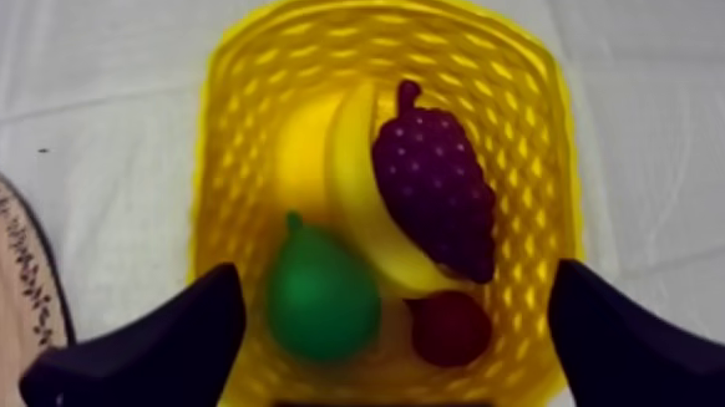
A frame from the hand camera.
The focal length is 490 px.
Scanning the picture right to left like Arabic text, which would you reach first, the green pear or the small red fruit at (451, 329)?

The small red fruit

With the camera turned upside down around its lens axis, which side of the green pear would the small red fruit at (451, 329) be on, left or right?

Left

